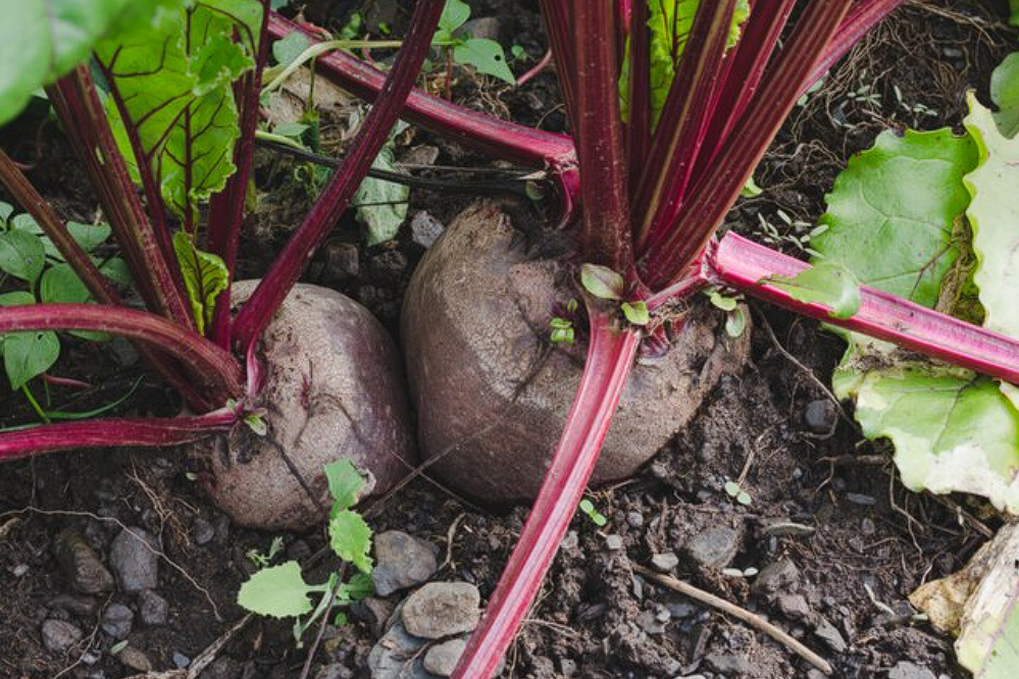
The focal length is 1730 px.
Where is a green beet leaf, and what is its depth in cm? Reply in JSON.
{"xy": [200, 278], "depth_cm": 51.4}
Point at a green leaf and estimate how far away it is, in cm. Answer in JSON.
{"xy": [901, 211], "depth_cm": 56.4}
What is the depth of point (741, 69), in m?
0.49
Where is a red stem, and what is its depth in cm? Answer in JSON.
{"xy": [441, 112], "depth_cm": 56.0}
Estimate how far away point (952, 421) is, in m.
0.54
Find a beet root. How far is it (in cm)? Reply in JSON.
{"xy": [519, 366], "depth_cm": 52.9}
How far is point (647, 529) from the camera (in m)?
0.54
